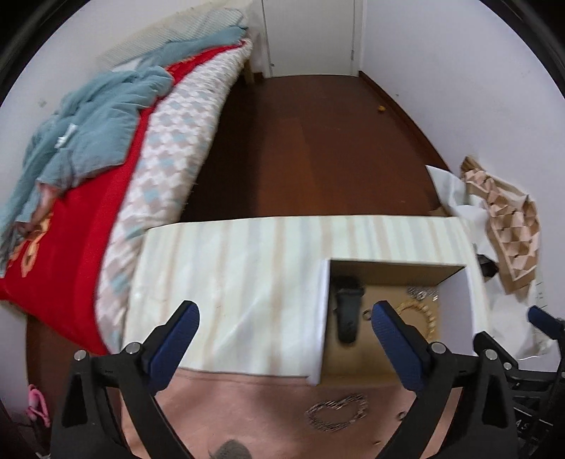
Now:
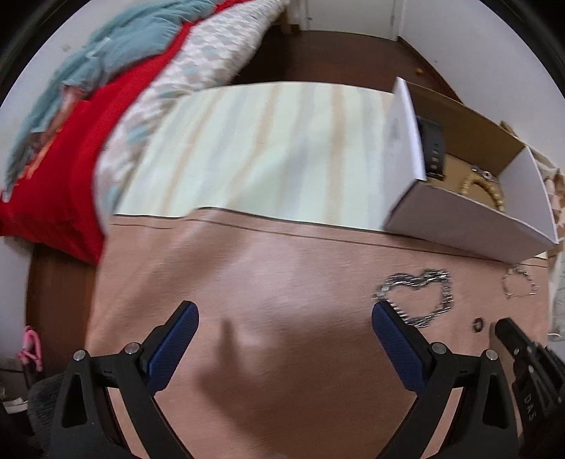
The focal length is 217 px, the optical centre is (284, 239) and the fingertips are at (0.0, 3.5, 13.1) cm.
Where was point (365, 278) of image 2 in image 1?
[298, 406]
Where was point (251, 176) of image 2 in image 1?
[216, 347]
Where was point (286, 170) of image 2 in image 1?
[238, 342]
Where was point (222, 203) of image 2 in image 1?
[200, 366]
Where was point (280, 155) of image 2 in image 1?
[234, 326]
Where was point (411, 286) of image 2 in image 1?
[332, 407]
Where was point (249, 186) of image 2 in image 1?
[216, 355]
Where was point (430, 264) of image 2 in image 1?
[348, 391]
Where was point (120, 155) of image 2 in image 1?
[112, 304]
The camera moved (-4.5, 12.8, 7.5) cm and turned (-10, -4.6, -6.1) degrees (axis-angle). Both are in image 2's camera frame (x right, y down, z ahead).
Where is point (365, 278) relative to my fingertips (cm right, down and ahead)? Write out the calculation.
Same point in image 1: (298, 406)
Lens distortion: too large to triangulate
Depth by eye: about 14.9 cm
Right of the camera: about 6.0 cm
Down from the camera: about 2.8 cm
From the fingertips = (right, down, depth) - fingertips = (6.0, 2.8, 14.9) - (0.0, 3.5, 13.1) = (6.0, -0.7, 1.8) cm
If I closed now, would that point be between the fingertips? no
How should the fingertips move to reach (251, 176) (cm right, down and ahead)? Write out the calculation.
Same point in image 1: (216, 347)
Lens distortion: too large to triangulate
Depth by eye: about 17.4 cm
Right of the camera: about -2.7 cm
Down from the camera: about -5.3 cm
From the fingertips = (right, down, depth) - fingertips = (-2.7, -5.3, 17.4) - (0.0, 3.5, 13.1) = (-2.7, -8.8, 4.3) cm
If I closed now, would that point be between the fingertips? no
